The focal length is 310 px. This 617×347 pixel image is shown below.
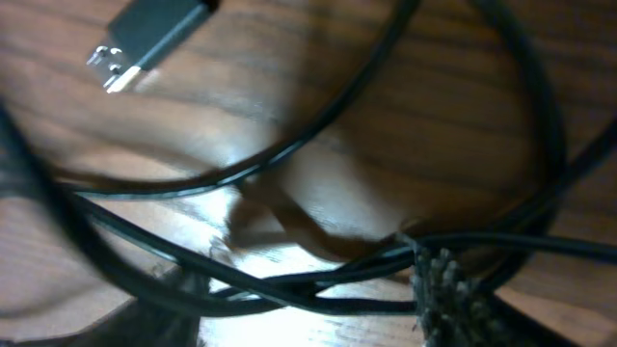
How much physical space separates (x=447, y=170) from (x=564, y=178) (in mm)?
30

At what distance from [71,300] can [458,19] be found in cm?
17.4

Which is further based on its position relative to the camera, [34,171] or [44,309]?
[44,309]

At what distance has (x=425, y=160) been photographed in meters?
0.090

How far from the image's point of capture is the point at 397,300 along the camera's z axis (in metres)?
0.106

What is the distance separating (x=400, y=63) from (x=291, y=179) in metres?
0.046

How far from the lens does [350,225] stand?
100 mm

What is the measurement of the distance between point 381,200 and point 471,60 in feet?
0.148

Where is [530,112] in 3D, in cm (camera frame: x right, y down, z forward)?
(5.9, -1.6, 8.1)

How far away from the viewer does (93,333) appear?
5.8 cm

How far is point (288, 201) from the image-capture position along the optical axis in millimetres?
101

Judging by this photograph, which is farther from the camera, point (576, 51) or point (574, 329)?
point (574, 329)

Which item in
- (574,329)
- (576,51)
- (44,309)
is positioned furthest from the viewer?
(44,309)

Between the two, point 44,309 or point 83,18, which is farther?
point 44,309

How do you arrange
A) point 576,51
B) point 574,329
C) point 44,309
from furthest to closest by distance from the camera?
point 44,309, point 574,329, point 576,51

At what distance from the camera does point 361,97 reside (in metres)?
0.087

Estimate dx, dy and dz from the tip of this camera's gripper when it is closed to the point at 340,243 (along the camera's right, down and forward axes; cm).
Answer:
(1.2, -1.1, 0.7)

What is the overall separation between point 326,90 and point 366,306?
73 mm

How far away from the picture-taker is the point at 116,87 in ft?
0.317

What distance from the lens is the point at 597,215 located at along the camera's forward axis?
0.087 metres

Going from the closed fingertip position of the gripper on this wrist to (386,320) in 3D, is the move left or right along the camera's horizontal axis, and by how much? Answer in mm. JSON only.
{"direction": "right", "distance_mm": 28}

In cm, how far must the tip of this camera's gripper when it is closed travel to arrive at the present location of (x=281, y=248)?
1.7

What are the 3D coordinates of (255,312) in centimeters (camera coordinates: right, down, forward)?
(-1.7, 4.9, 10.9)

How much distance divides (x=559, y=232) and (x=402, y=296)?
0.050 metres

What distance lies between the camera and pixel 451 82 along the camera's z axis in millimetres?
82

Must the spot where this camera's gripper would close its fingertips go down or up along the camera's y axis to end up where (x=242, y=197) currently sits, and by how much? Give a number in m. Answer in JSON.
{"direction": "up", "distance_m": 0.027}

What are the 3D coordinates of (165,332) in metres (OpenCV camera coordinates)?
(-0.034, 0.039, 0.075)
